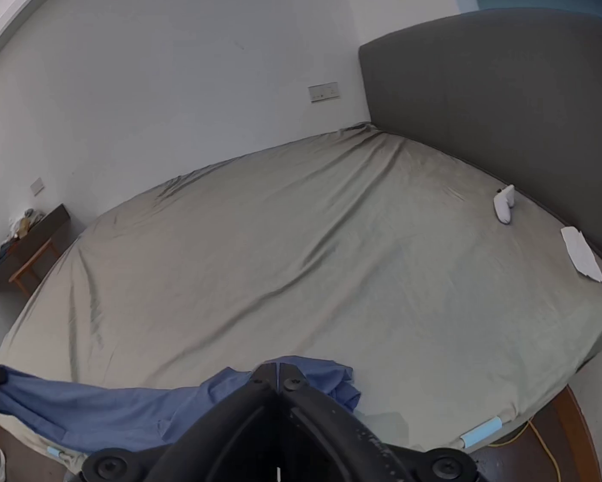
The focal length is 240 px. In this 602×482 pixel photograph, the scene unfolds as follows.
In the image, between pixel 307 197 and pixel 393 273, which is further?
pixel 307 197

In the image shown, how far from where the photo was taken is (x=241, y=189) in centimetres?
87.6

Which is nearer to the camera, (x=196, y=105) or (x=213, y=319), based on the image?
(x=213, y=319)

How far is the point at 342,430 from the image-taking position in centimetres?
5.4

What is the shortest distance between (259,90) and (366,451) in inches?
58.98

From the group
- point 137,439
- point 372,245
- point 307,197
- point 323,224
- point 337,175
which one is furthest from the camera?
point 337,175

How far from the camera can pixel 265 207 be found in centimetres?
69.6

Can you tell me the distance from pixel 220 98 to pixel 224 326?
1.31 m

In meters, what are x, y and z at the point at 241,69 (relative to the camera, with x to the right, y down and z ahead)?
(-0.309, -0.967, 1.126)

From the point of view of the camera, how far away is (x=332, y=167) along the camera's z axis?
0.85 metres

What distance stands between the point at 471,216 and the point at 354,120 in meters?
1.14

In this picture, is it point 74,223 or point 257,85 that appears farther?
point 74,223

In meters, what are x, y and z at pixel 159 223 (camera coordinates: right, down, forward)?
(-0.536, -0.074, 0.826)

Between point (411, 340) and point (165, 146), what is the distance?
5.085ft

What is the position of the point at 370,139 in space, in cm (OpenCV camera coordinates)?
(33.5, -48.8, 108.4)

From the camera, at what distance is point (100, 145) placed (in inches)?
44.99

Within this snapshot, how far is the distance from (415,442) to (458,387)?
0.270 ft

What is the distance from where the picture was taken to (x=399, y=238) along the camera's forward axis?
0.46 m

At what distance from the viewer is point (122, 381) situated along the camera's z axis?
293 millimetres

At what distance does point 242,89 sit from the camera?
3.895 feet

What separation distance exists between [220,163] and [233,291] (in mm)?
1155

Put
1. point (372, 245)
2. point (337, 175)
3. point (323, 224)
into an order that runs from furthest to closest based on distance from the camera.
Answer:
point (337, 175)
point (323, 224)
point (372, 245)

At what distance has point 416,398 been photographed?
21.9 centimetres
